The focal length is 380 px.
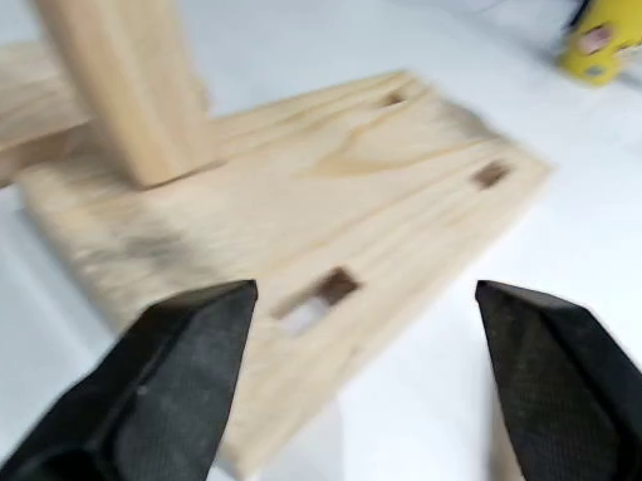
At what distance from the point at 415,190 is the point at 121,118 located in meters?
0.124

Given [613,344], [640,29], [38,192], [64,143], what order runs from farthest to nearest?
1. [640,29]
2. [64,143]
3. [38,192]
4. [613,344]

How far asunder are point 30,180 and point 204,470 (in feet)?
0.421

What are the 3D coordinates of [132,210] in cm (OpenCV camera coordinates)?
(-6.8, -1.0, 14.7)

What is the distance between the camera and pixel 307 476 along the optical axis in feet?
0.376

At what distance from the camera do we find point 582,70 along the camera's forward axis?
435mm

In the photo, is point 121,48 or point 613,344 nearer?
point 613,344

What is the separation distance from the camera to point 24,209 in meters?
0.168

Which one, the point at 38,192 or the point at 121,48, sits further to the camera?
the point at 38,192

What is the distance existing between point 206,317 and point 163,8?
95 mm

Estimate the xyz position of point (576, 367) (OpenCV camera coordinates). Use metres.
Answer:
(0.041, 0.020, 0.056)

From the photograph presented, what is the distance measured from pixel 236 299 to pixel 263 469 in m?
0.062

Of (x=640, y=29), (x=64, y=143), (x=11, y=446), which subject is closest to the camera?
(x=11, y=446)

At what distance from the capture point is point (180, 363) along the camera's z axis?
0.219ft

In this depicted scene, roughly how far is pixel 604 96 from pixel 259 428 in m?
0.525

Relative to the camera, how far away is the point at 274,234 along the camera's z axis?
0.496 ft

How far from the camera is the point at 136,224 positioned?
0.143 metres

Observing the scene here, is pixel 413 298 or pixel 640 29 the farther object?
pixel 640 29

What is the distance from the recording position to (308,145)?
0.196 metres

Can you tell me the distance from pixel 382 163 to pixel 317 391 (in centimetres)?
12.5

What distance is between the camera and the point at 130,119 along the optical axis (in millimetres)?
133

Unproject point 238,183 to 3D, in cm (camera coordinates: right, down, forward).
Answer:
(-3.4, -2.3, 16.7)

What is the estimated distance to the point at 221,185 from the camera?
16.4 cm
